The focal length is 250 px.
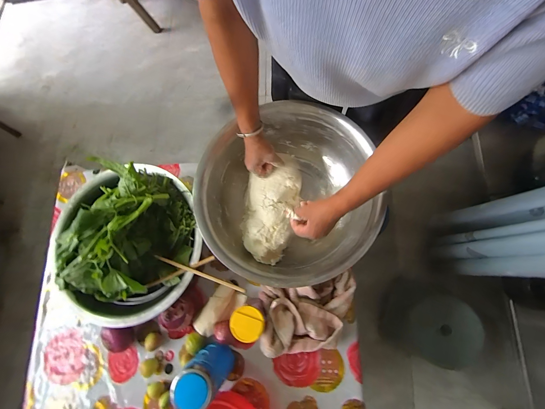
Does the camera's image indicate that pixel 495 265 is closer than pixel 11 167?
Yes

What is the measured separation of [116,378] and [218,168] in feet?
1.85

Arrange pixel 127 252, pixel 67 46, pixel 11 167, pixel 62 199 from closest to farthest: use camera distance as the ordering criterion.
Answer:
pixel 127 252 < pixel 62 199 < pixel 11 167 < pixel 67 46

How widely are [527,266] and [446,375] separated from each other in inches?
27.51

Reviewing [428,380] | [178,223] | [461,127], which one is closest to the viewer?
[461,127]

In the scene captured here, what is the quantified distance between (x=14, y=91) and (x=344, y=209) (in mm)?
2207

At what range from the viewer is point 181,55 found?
62.07 inches

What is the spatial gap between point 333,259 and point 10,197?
6.076 ft

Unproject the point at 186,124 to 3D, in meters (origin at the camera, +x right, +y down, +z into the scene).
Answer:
(-0.487, -0.458, 1.445)

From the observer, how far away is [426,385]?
1113 mm

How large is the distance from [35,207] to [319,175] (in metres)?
1.56

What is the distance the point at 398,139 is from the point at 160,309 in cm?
53.8

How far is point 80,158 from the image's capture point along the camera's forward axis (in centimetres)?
145.6

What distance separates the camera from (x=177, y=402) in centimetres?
44.7

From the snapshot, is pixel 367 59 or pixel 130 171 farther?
pixel 130 171

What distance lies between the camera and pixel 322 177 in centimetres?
67.3

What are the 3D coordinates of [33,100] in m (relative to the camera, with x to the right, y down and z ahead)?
(-1.452, -0.632, 1.541)

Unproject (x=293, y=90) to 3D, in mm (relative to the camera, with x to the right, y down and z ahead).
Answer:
(46, -246, 546)

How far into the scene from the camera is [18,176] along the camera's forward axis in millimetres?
1496

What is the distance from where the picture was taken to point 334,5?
23.2 cm

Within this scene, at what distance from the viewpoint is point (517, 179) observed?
0.93 m

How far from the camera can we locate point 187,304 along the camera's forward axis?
60.2 centimetres

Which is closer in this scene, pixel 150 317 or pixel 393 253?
pixel 150 317
